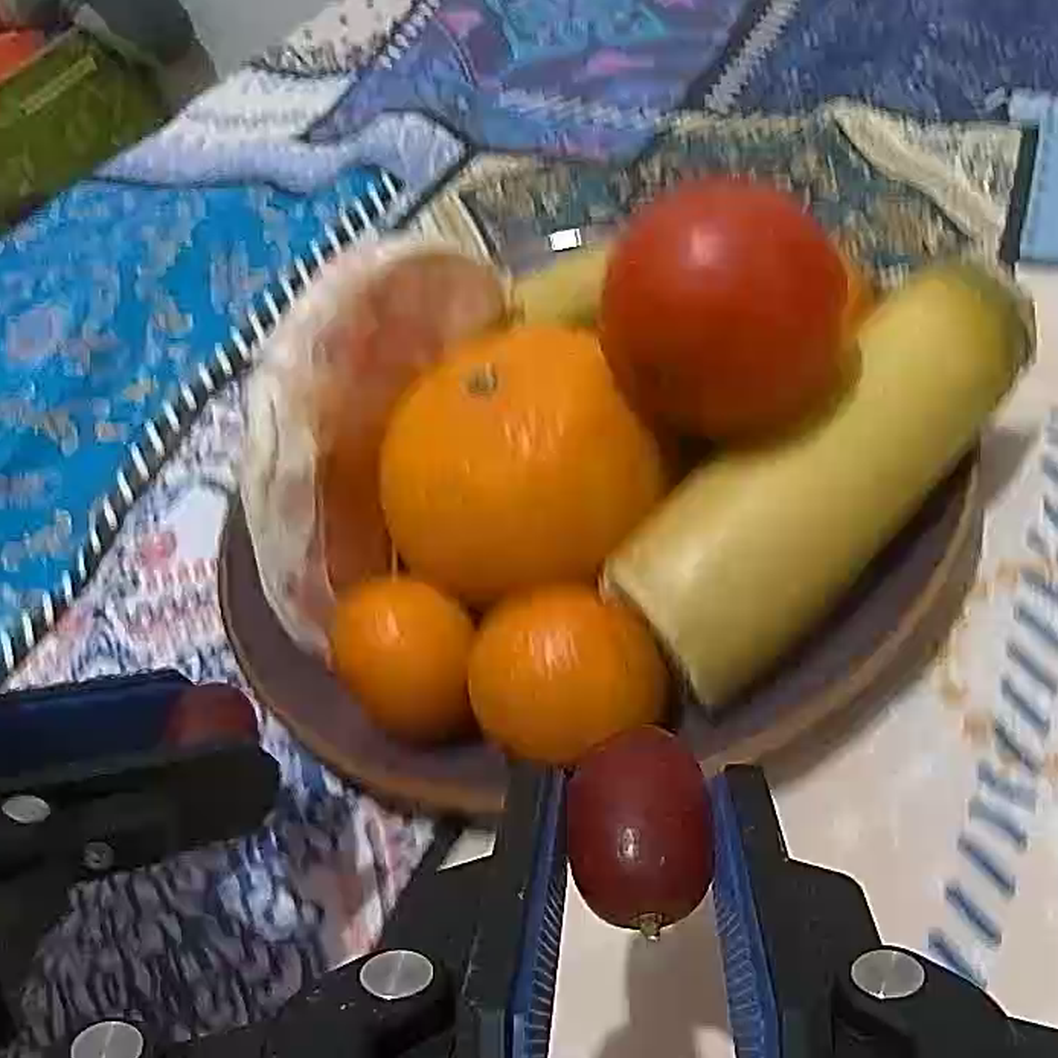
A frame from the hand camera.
<question>Moving sideways at a steady speed, the red tomato at (726, 290) would exit the picture slowest by heading which way, left or right?</question>
<answer>Left</answer>
<question>From which side should air be blown at the brown plate at (903, 586) to move it toward the photo's middle, left or right?</question>
<answer>Right</answer>
